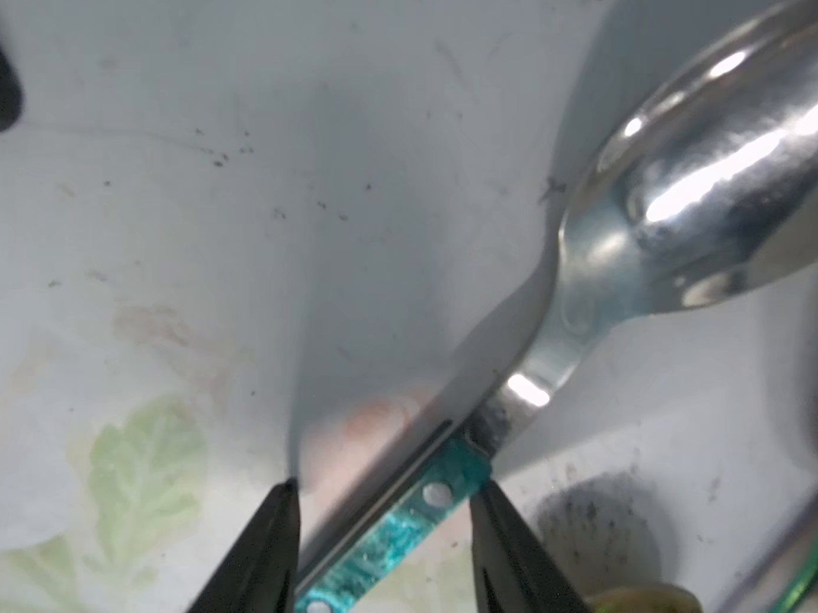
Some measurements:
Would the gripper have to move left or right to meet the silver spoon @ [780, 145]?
right
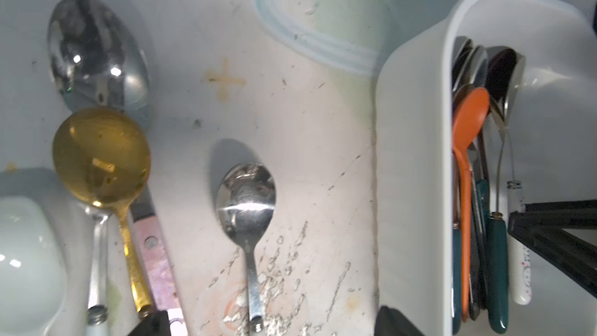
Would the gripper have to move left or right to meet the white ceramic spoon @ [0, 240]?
left
